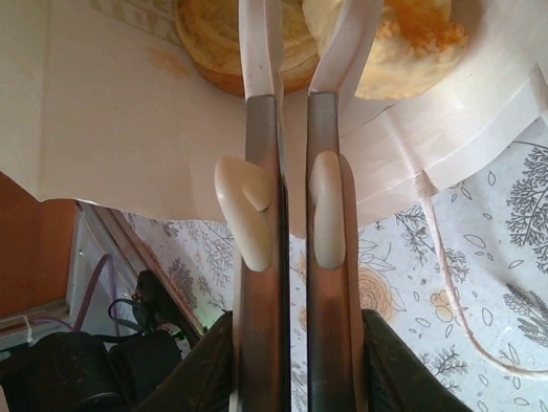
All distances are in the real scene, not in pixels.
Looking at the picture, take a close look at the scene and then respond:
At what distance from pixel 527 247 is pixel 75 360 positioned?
0.328m

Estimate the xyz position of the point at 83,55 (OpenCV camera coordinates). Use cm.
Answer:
(-7.7, -6.1, 16.5)

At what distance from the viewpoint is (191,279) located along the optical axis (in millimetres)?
411

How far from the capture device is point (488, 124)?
0.594 feet

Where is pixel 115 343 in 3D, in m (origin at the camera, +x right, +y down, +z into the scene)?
(-0.153, 0.133, 0.402)

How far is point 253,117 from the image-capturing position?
9.0 cm

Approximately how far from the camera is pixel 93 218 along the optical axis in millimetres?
580

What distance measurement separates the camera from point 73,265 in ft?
2.189

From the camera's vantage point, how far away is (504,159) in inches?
7.32

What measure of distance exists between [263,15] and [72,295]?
708mm

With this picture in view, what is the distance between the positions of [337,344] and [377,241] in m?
0.180

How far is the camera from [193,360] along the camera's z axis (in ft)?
0.232

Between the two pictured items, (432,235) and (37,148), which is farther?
(432,235)

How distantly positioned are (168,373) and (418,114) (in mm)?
311

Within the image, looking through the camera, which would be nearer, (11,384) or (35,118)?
(35,118)

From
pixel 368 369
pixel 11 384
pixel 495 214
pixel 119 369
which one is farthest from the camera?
pixel 119 369

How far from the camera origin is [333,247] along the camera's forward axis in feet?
0.247

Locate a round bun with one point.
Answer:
[209, 39]
